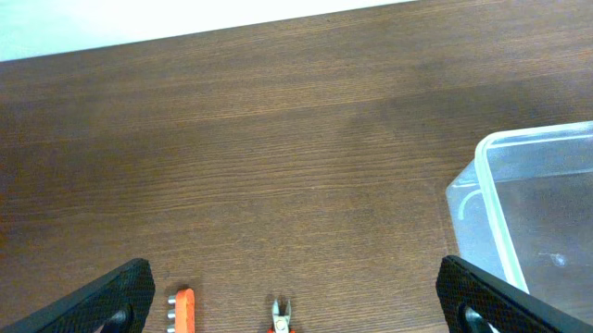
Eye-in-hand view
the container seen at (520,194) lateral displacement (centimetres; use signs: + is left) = -22
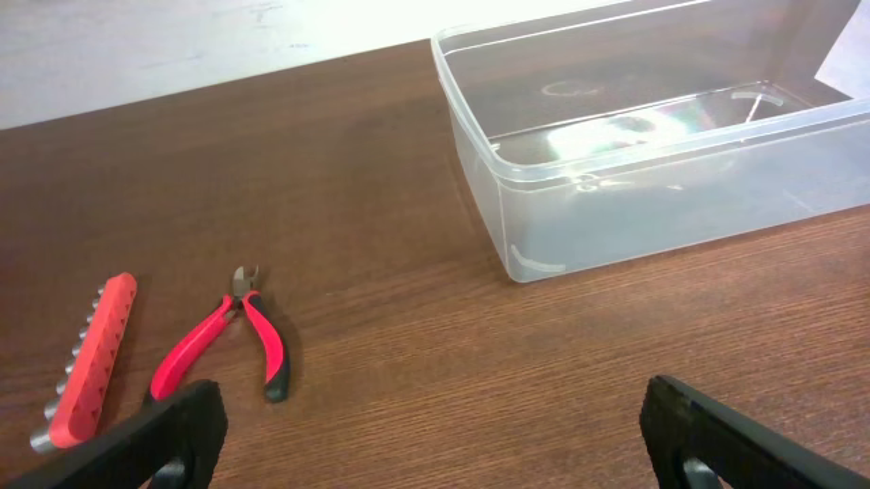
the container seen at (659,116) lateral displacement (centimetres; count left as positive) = -20
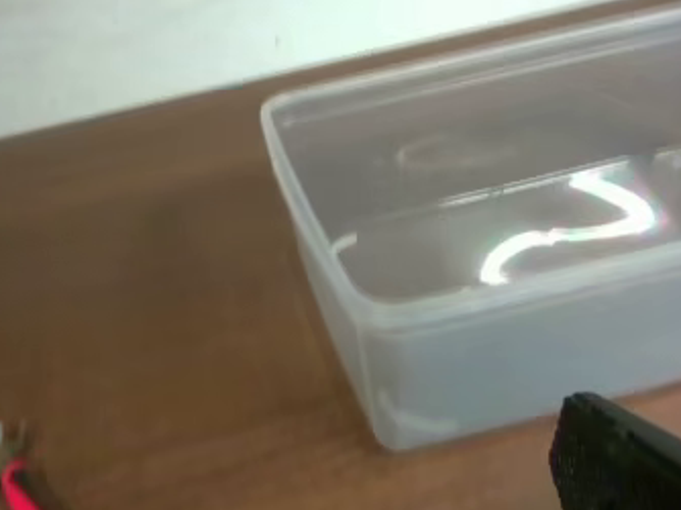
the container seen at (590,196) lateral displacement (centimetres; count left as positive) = -22
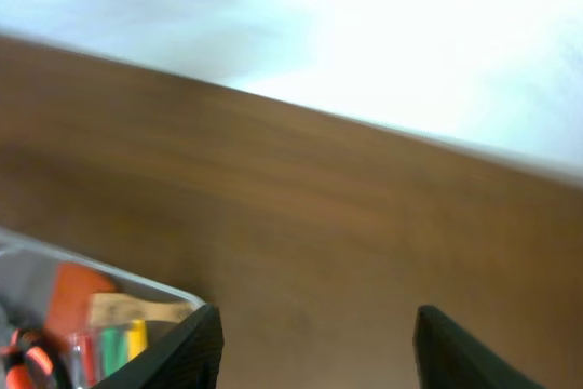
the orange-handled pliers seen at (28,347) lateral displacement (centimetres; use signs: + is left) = 31
